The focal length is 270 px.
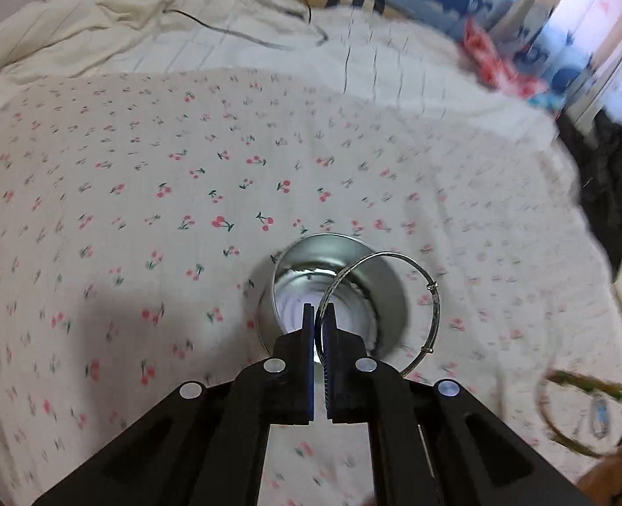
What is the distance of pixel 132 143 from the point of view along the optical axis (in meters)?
0.22

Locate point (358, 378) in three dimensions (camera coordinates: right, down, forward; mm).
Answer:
(14, 38, 74)

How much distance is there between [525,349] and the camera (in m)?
0.23

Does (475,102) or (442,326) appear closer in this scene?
(442,326)

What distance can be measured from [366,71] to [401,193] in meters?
0.27

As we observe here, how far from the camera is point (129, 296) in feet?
0.52

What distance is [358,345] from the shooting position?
0.09 m

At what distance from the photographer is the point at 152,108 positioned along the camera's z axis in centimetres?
25.1

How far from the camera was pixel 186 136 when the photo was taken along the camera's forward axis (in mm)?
243

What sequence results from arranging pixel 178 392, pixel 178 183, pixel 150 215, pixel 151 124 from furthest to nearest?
1. pixel 151 124
2. pixel 178 183
3. pixel 150 215
4. pixel 178 392

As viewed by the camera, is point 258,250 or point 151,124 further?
point 151,124

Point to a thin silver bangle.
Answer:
[420, 274]

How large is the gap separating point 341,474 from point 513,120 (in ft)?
2.62

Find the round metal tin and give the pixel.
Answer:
(379, 261)

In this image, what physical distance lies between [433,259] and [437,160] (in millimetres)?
160

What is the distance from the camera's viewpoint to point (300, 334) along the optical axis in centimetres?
9.7

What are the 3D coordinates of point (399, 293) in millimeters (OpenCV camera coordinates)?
(67, 31, 196)

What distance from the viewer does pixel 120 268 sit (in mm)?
161

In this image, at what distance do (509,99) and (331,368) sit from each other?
83.6 centimetres
